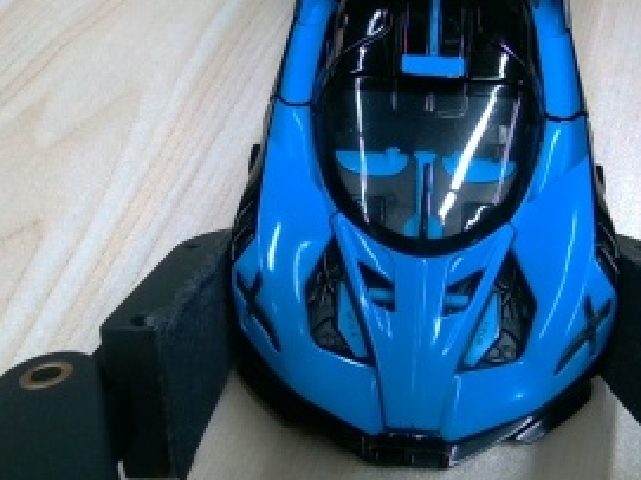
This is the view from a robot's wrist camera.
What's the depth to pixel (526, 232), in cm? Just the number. 7.9
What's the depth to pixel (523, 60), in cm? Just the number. 8.7
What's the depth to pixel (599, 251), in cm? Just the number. 7.6
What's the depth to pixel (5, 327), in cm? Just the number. 11.5
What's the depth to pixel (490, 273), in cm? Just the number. 7.7
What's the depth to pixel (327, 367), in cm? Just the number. 7.8
